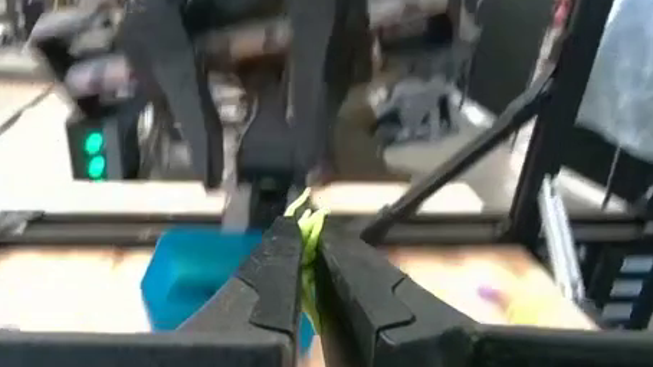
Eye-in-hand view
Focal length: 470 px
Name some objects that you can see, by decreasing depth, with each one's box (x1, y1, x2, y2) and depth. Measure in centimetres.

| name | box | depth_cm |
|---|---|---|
| pink object | [478, 286, 505, 304] | 56.9 |
| blue plastic container | [141, 226, 314, 353] | 55.6 |
| yellow object | [505, 295, 552, 325] | 54.6 |

